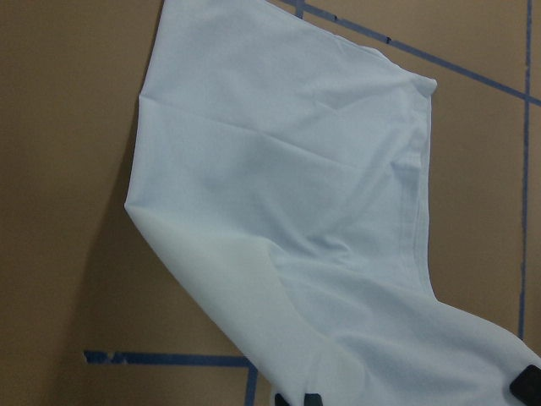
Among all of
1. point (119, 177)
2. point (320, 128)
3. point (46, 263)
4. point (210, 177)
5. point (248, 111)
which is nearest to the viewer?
point (46, 263)

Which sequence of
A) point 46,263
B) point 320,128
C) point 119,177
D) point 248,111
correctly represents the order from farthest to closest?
point 320,128
point 248,111
point 119,177
point 46,263

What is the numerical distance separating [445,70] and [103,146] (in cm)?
37.1

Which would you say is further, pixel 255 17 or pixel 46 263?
pixel 255 17

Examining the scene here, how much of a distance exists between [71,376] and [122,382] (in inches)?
1.34

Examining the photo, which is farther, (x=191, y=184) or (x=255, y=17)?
(x=255, y=17)

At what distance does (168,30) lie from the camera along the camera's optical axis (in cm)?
36.6

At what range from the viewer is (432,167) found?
0.41 metres

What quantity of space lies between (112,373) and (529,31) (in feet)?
1.97

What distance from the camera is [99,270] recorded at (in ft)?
0.96

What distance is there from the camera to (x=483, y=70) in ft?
1.51

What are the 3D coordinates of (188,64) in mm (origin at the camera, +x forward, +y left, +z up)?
(361, 76, 129)

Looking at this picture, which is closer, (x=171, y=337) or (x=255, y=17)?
(x=171, y=337)

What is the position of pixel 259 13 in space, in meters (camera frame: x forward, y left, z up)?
(0.402, 0.011, 0.197)

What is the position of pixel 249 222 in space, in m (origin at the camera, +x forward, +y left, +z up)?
(0.359, 0.019, -0.015)

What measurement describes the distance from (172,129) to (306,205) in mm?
145

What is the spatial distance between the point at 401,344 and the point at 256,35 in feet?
1.07

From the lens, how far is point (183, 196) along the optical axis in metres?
0.33

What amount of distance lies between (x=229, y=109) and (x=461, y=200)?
25.6 cm

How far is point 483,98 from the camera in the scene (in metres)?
0.45

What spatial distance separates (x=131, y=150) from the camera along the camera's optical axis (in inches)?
12.76

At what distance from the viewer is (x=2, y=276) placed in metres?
0.27

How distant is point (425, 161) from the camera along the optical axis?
413 millimetres
